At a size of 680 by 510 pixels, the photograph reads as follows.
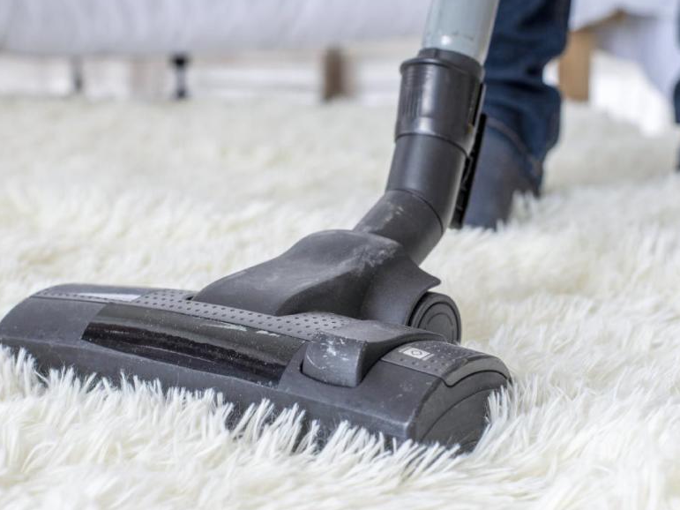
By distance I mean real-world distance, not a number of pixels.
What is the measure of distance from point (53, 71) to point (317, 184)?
223cm

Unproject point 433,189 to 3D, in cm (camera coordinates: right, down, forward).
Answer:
(5, -3, 52)

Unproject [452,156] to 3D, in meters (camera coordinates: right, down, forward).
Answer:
(0.06, -0.05, 0.53)

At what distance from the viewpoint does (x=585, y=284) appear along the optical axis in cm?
65

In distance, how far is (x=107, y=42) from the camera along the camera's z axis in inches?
69.6

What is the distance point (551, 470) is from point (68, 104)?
4.57 feet

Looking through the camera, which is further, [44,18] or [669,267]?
[44,18]

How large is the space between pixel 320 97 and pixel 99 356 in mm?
2378

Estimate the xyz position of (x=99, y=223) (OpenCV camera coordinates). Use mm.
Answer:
(-191, -25, 789)

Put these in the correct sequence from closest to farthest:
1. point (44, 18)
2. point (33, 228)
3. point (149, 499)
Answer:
point (149, 499) < point (33, 228) < point (44, 18)

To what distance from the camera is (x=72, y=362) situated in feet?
1.37

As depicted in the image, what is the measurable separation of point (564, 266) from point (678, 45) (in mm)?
854

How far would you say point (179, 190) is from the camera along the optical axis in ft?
3.12

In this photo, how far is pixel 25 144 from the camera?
1.28m

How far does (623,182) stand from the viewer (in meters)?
1.09

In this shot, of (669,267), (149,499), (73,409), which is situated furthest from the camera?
(669,267)

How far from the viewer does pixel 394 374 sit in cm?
35

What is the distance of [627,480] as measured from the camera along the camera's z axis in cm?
33

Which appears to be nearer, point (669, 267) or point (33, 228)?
point (669, 267)

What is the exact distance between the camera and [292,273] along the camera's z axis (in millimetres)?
439

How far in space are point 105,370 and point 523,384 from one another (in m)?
0.17

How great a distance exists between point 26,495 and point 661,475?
206 millimetres
